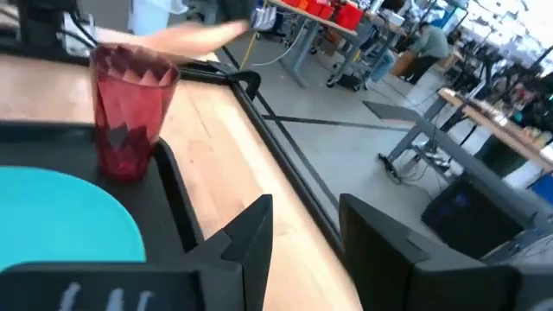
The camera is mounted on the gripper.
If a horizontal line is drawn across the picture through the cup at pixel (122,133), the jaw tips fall below it.
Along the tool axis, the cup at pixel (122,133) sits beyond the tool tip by 0.208 m.
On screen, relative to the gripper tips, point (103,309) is lower.
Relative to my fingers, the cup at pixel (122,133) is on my left.
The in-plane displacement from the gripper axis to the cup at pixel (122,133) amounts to 0.187 m to the left and 0.030 m down.
